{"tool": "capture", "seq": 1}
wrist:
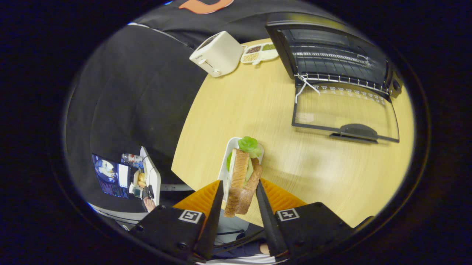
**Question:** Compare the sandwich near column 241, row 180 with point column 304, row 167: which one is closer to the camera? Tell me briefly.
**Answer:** Looks like the sandwich near column 241, row 180.

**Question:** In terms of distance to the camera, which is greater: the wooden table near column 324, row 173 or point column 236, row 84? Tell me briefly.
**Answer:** Farther: point column 236, row 84

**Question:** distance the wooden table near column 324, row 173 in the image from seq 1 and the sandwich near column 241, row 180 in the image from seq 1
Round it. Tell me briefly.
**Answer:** Around 17 cm, point to point.

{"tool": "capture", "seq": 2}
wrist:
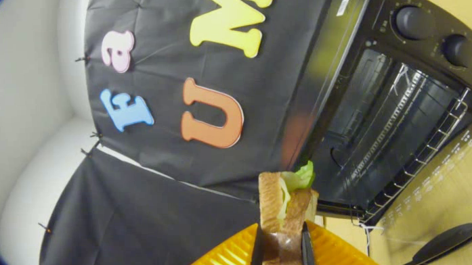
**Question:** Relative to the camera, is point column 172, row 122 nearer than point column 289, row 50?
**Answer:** no

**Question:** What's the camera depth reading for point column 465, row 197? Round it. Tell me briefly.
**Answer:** Maybe 13 cm.

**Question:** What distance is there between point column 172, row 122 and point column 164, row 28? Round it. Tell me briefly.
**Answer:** Roughly 48 cm.

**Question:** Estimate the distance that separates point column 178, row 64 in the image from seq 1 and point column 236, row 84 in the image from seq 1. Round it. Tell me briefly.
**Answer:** Straight line: 62 cm.

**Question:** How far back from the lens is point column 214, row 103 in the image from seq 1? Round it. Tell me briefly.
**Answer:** About 40 cm.

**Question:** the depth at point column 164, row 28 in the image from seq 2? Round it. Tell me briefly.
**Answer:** I'd say 79 cm.

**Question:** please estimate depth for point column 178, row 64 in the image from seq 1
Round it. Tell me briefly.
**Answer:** About 62 cm.

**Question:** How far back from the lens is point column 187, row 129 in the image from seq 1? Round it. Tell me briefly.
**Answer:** Estimated at 45 cm.

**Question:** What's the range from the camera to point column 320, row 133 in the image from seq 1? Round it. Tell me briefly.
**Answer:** Depth: 20 cm.

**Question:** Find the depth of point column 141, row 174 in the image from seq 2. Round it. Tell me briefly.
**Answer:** 113 cm or so.

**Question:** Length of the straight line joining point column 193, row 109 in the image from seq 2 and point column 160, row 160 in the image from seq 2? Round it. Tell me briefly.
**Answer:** Around 41 cm.

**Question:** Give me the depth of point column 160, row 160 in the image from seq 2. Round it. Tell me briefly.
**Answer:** Looks like 112 cm.

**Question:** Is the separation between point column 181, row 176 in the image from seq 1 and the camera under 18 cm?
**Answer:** no

